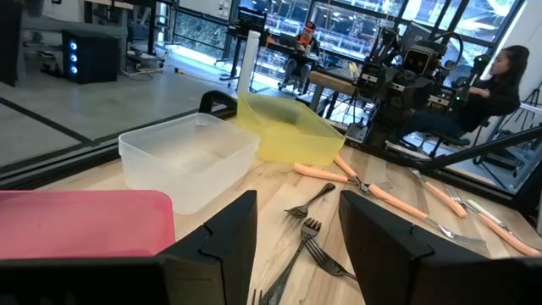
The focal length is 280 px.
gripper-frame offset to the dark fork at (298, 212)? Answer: 2.5 centimetres right / 16.3 centimetres down / 25.8 centimetres forward.
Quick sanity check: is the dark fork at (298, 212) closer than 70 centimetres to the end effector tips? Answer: Yes.
